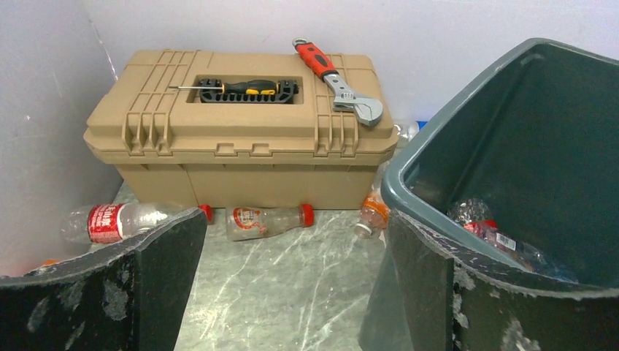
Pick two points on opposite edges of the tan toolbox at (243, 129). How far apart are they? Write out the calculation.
True size ≈ 42.8 cm
Opposite edges: (88, 125), (396, 133)
Size in pixels = √((396 - 88)² + (133 - 125)²) = 308 px
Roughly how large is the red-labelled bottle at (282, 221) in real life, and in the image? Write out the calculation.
True size ≈ 14.7 cm
Opposite edges: (226, 224), (313, 220)
Size in pixels = √((313 - 226)² + (224 - 220)²) = 87 px
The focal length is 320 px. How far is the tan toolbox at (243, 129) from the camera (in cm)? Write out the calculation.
Distance = focal length × true size / size in pixels = 320 × 42.8 / 308 = 44.5 cm
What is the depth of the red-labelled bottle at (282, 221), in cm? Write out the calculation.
Distance = focal length × true size / size in pixels = 320 × 14.7 / 87 = 54.1 cm
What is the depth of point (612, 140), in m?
0.34
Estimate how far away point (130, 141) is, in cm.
42.6
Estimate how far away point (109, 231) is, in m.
0.50
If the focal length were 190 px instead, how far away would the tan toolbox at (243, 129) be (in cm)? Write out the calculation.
Distance = focal length × true size / size in pixels = 190 × 42.8 / 308 = 26.4 cm
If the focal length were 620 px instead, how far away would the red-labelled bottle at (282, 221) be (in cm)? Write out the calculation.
Distance = focal length × true size / size in pixels = 620 × 14.7 / 87 = 104.8 cm
